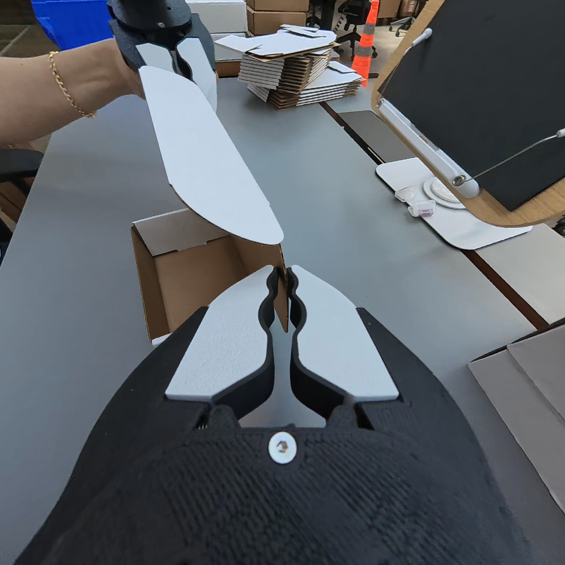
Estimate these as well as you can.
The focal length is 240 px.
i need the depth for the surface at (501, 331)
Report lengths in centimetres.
27.0 centimeters.
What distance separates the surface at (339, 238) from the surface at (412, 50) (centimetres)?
28.1 centimeters.
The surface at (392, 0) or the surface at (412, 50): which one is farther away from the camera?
The surface at (392, 0).
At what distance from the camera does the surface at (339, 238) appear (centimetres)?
34.0 centimeters.
